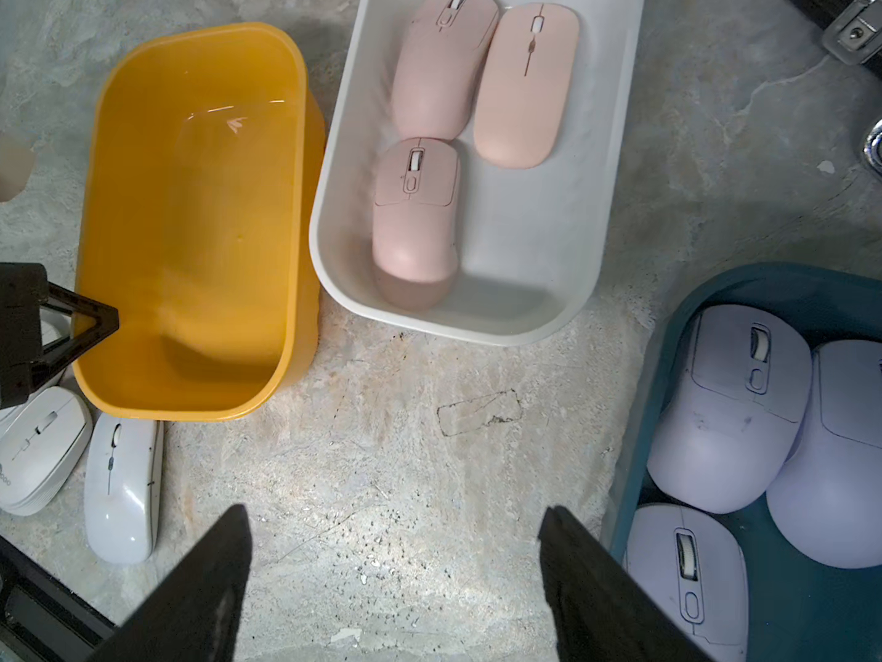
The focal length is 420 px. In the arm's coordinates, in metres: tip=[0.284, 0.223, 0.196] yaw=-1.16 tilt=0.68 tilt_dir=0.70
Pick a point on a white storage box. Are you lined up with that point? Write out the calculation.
White storage box: pixel (523, 289)
Where the gripper would land, going straight down: (452, 434)
Gap right in the image ≈ 0.050 m
Gap up in the image ≈ 0.090 m
Image right, in the arm's axes = (cos(yaw), sin(yaw)) = (cos(-1.16), sin(-1.16)) = (0.399, -0.917)
Image up, in the arm's axes = (-sin(yaw), cos(yaw)) = (0.917, 0.399)
Move = gap right × image right + gap up × image up = 0.050 × (0.399, -0.917) + 0.090 × (0.917, 0.399) = (0.102, -0.010) m
New position = tip + move = (0.284, 0.223) + (0.102, -0.010) = (0.386, 0.213) m
Length of the move = √(0.102² + (-0.010)²) = 0.102 m
Lined up (within 0.02 m)? 0.102 ≥ 0.02, so no
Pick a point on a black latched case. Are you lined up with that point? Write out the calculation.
Black latched case: pixel (876, 13)
Where the gripper would land, going straight down: (452, 434)
Gap right in the image ≈ 0.235 m
Gap up in the image ≈ 0.218 m
Image right, in the arm's axes = (cos(yaw), sin(yaw)) = (cos(-1.16), sin(-1.16)) = (0.399, -0.917)
Image up, in the arm's axes = (-sin(yaw), cos(yaw)) = (0.917, 0.399)
Move = gap right × image right + gap up × image up = 0.235 × (0.399, -0.917) + 0.218 × (0.917, 0.399) = (0.294, -0.129) m
New position = tip + move = (0.284, 0.223) + (0.294, -0.129) = (0.578, 0.094) m
Length of the move = √(0.294² + (-0.129)²) = 0.321 m
Lined up (within 0.02 m)? 0.321 ≥ 0.02, so no
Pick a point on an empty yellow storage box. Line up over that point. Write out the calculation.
Empty yellow storage box: pixel (197, 218)
Where the gripper would land, going straight down: (452, 434)
Gap right in the image ≈ -0.207 m
Gap up in the image ≈ 0.155 m
Image right, in the arm's axes = (cos(yaw), sin(yaw)) = (cos(-1.16), sin(-1.16)) = (0.399, -0.917)
Image up, in the arm's axes = (-sin(yaw), cos(yaw)) = (0.917, 0.399)
Move = gap right × image right + gap up × image up = -0.207 × (0.399, -0.917) + 0.155 × (0.917, 0.399) = (0.060, 0.252) m
New position = tip + move = (0.284, 0.223) + (0.060, 0.252) = (0.344, 0.475) m
Length of the move = √(0.060² + 0.252²) = 0.259 m
Lined up before moving (within 0.02 m)? 0.259 ≥ 0.02, so no
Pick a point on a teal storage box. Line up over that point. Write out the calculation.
Teal storage box: pixel (749, 289)
Where the gripper would land, going straight down: (452, 434)
Gap right in the image ≈ 0.156 m
Gap up in the image ≈ 0.078 m
Image right, in the arm's axes = (cos(yaw), sin(yaw)) = (cos(-1.16), sin(-1.16)) = (0.399, -0.917)
Image up, in the arm's axes = (-sin(yaw), cos(yaw)) = (0.917, 0.399)
Move = gap right × image right + gap up × image up = 0.156 × (0.399, -0.917) + 0.078 × (0.917, 0.399) = (0.134, -0.112) m
New position = tip + move = (0.284, 0.223) + (0.134, -0.112) = (0.418, 0.111) m
Length of the move = √(0.134² + (-0.112)²) = 0.175 m
Lined up before moving (within 0.02 m)? 0.175 ≥ 0.02, so no
